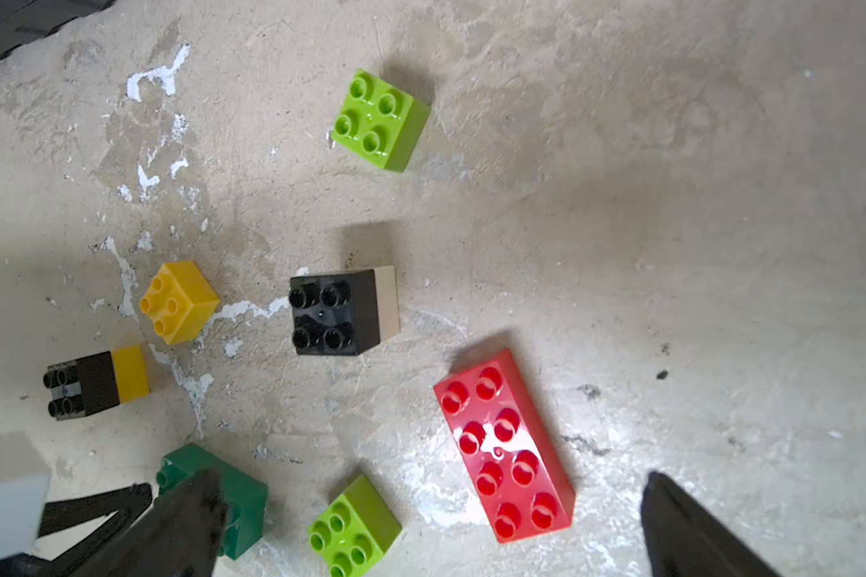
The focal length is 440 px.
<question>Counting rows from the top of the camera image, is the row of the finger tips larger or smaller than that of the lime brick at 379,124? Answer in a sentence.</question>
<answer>The row number is larger for the finger tips.</answer>
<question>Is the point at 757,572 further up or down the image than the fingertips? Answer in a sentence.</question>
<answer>The point at 757,572 is further down in the image.</answer>
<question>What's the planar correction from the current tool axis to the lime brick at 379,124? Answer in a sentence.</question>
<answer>In the gripper frame, pointing the fingers straight at the lime brick at 379,124 calls for a shift of 0.020 metres to the left and 0.046 metres up.</answer>
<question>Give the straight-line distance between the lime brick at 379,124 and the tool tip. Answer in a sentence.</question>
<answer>Distance from the claw tips to the lime brick at 379,124 is estimated at 0.142 metres.</answer>
